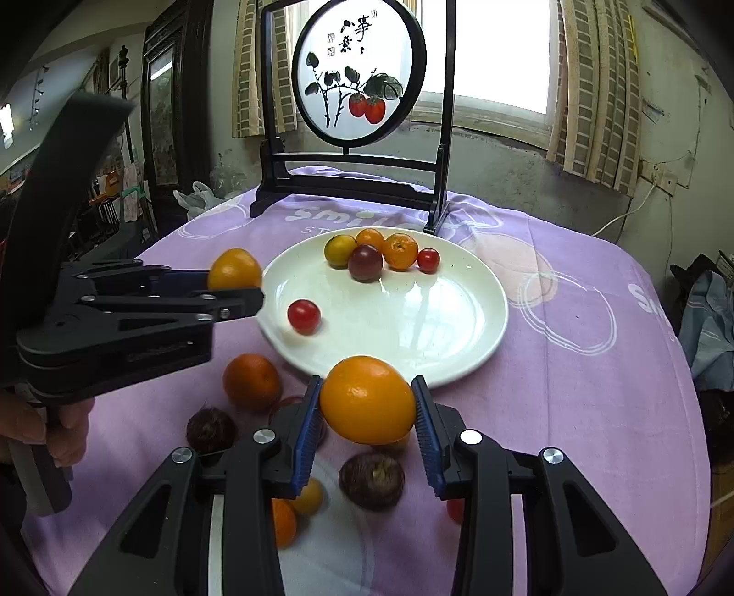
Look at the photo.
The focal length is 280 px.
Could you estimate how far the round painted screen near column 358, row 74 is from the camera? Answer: Approx. 32.0 cm
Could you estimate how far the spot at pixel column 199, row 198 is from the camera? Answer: Approx. 101.6 cm
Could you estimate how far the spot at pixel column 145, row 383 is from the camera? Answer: Approx. 21.1 cm
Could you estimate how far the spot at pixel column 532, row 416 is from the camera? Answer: Approx. 19.7 cm
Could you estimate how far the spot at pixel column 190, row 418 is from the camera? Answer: Approx. 19.4 cm
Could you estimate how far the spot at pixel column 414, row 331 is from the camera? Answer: Approx. 26.7 cm
